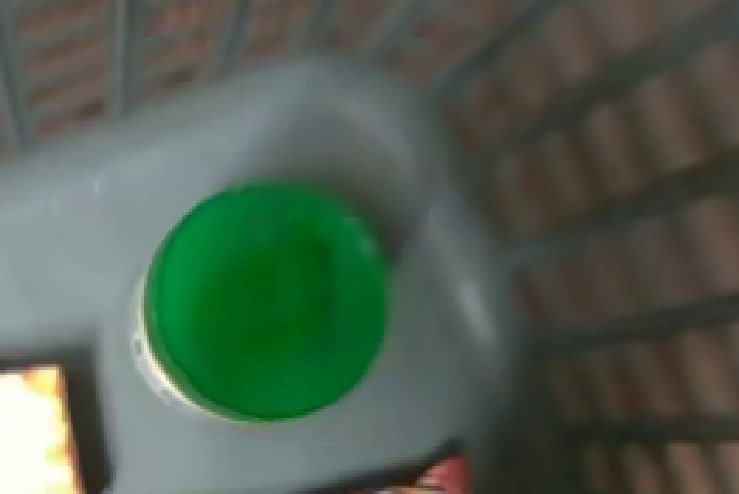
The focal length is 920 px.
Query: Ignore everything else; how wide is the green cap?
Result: Around 6.6 centimeters across.
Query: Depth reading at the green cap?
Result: About 24.6 centimeters from the camera.
